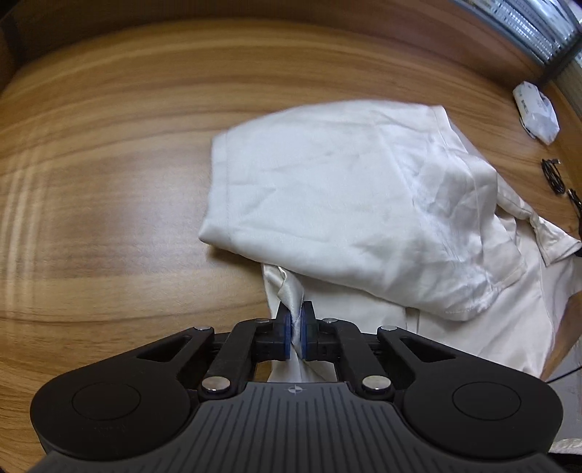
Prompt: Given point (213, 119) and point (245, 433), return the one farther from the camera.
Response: Point (213, 119).

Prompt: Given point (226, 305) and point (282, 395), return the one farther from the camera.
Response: Point (226, 305).

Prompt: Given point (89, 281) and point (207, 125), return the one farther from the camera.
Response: Point (207, 125).

